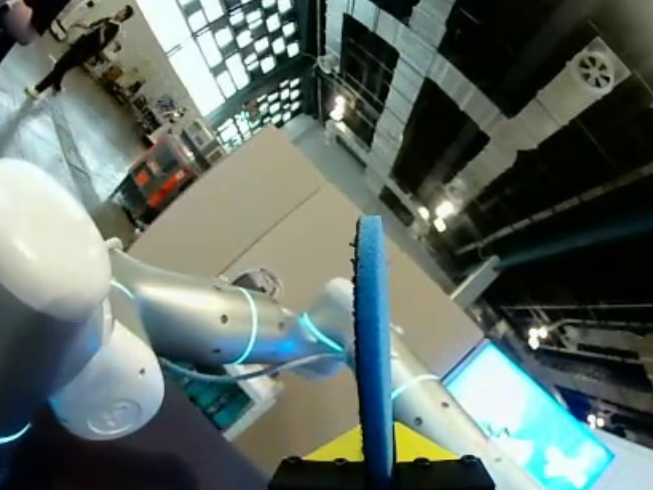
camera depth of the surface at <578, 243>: 4.97 m
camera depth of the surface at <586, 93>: 3.44 m
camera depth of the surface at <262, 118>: 9.62 m
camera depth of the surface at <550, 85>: 3.93 m
